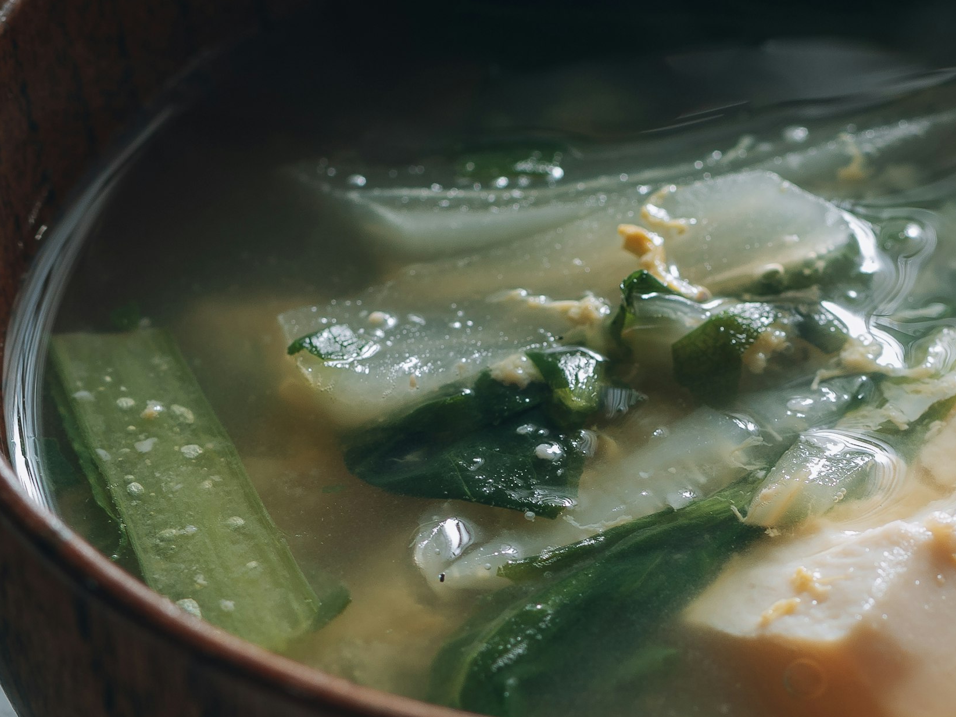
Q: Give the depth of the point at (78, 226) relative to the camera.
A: 254 mm
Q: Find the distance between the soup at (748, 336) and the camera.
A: 240 mm
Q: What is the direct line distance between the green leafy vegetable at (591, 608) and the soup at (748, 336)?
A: 29 mm
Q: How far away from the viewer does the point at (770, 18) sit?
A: 283 mm
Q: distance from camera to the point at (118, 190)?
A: 258 mm
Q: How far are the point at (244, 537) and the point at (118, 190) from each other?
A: 44 mm
